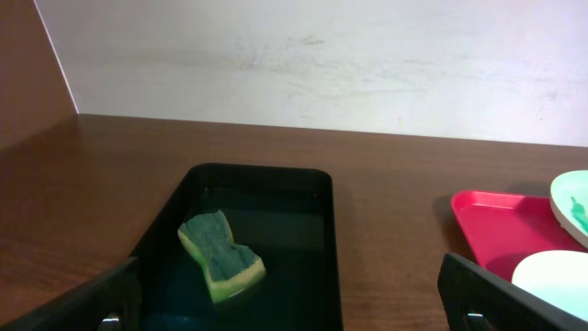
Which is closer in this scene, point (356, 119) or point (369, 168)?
point (369, 168)

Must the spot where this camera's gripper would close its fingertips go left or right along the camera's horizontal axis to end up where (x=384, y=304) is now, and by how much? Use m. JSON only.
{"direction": "right", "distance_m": 0.084}

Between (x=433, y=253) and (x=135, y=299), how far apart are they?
319 mm

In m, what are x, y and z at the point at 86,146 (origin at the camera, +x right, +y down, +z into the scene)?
(-0.374, -0.035, 0.533)

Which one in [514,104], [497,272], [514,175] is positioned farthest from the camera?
[514,104]

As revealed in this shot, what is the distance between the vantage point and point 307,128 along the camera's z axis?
626mm

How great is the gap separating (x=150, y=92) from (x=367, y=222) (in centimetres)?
52.3

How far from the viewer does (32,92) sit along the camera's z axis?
1.884 feet

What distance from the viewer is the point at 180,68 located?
594 millimetres

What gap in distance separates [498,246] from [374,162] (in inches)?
8.60

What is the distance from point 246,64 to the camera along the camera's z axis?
22.59 inches

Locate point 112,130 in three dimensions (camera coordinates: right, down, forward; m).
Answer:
(-0.369, -0.073, 0.600)

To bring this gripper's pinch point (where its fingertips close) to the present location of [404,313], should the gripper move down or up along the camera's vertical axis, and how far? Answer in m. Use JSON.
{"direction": "down", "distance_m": 0.099}

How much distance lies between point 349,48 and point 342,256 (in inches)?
14.94

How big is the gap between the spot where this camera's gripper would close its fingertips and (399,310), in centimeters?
22.1

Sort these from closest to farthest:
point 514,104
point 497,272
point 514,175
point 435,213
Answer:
1. point 497,272
2. point 435,213
3. point 514,175
4. point 514,104

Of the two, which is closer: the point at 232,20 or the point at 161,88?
the point at 232,20

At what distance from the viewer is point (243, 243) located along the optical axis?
333 mm

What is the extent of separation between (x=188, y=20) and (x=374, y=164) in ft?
1.39

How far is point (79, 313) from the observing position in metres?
0.07

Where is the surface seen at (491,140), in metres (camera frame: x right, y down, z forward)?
(0.397, -0.052, 0.595)

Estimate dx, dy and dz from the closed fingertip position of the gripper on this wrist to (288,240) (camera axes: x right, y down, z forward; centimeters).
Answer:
(-0.6, 5.0, 24.4)

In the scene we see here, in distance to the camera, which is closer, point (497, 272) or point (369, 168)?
point (497, 272)

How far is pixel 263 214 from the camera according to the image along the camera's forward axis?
376 millimetres

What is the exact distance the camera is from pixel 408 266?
0.31m

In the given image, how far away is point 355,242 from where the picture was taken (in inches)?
13.47

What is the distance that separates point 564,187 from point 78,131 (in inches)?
32.43
